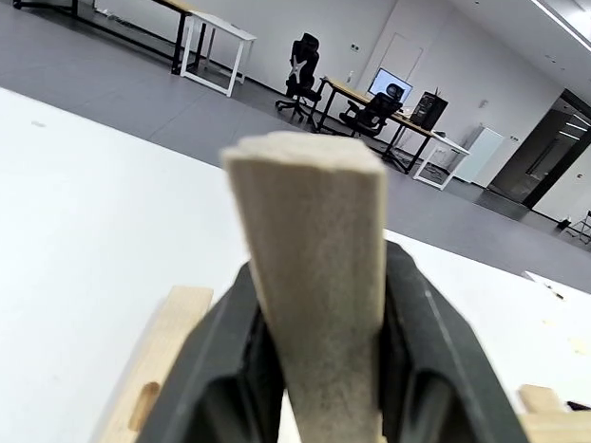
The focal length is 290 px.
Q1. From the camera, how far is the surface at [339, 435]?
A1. It's about 7.1cm away.

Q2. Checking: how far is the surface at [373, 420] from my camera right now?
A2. The depth is 6.8cm.

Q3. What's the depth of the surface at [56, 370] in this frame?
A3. 20.0cm or so.

